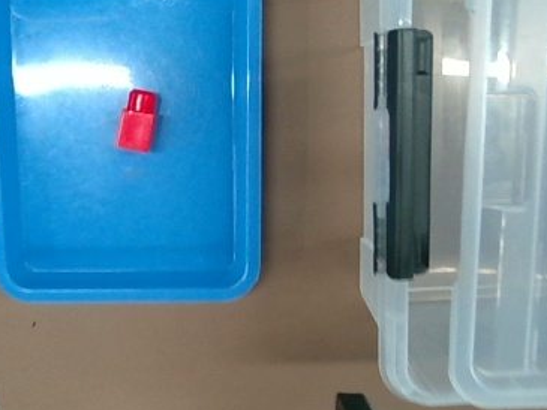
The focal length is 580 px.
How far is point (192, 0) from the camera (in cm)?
55.6
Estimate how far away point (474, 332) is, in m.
0.419
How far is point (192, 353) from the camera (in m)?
0.615
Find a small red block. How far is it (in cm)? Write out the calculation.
Position in the image: (140, 121)
Opposite edges: (133, 151), (145, 90)
Apparent size = sqrt((145 - 133)^2 + (151 - 90)^2) = 62 px
True size: about 5.9 cm
Depth = focal length * true size / apparent size = 580 * 5.9 / 62 = 55.2 cm
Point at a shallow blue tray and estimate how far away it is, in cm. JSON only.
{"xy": [5, 142], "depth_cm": 56.5}
